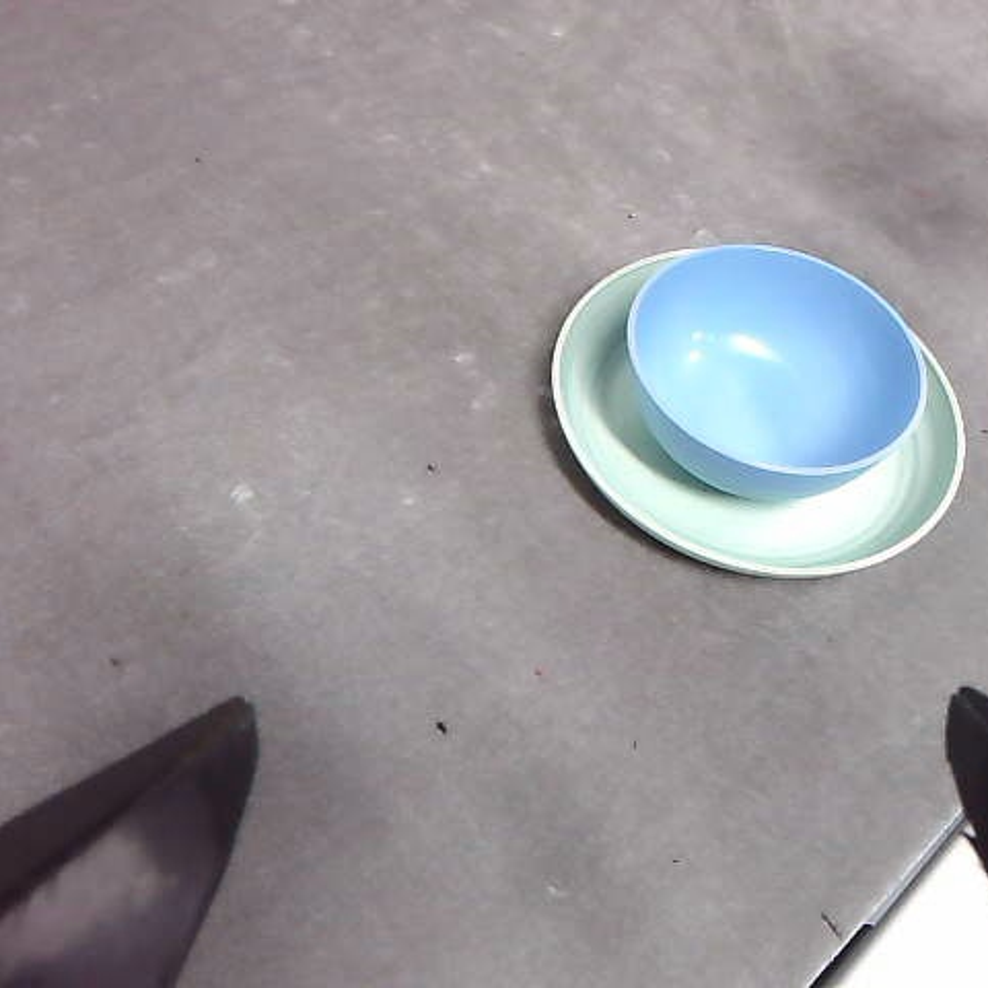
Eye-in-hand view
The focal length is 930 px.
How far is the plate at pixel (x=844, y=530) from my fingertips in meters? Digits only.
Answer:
0.327
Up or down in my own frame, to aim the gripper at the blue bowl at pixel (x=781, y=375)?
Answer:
down
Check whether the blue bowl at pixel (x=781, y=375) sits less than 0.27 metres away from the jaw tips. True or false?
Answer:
False.
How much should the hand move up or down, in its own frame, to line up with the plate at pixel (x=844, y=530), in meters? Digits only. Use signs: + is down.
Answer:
0.095
